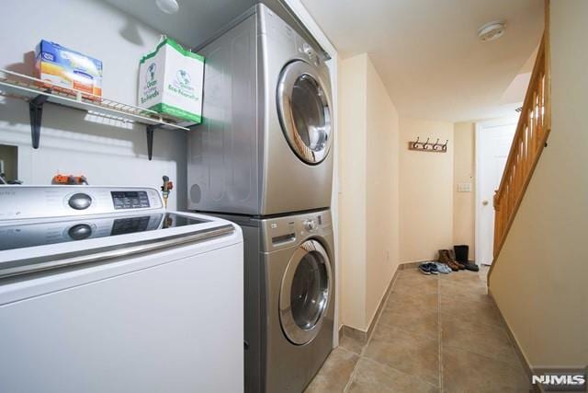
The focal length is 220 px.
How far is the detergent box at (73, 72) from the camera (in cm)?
82.7
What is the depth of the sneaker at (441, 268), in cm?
317.3
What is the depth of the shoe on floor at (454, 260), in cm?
343.8
